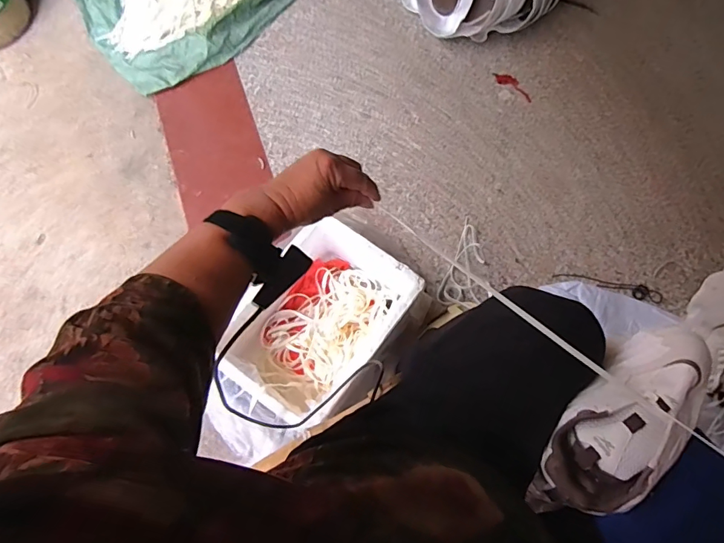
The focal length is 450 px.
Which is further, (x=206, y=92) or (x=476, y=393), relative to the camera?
(x=206, y=92)

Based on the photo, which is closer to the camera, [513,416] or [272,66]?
[513,416]

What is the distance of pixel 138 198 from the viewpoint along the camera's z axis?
1.13 m

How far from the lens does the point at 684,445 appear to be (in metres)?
0.45

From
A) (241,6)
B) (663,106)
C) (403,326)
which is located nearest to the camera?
(403,326)

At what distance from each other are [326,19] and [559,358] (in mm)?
1152

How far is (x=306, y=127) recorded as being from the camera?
45.20 inches

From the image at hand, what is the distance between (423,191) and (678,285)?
1.997 feet

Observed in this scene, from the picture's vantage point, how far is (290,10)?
1.28 meters

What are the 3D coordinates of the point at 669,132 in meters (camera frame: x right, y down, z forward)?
(0.784, -0.350, 1.089)

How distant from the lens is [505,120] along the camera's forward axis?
1125 millimetres

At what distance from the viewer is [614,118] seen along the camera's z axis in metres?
1.11

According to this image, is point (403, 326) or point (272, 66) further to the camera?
point (272, 66)

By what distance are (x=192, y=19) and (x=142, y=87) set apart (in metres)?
0.24

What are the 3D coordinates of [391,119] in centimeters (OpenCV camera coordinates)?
(8.0, -37.8, 114.0)

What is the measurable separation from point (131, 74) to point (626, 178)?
1.26m

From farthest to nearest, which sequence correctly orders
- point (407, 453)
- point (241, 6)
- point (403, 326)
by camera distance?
1. point (241, 6)
2. point (403, 326)
3. point (407, 453)

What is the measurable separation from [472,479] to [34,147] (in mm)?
1371

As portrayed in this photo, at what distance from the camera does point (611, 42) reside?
1.20 meters

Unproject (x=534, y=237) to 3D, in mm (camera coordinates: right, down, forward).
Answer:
(400, -75, 1004)

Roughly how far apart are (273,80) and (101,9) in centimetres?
53.7

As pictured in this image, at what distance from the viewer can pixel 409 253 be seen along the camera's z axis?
3.294 feet

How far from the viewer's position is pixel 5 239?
1.17 metres
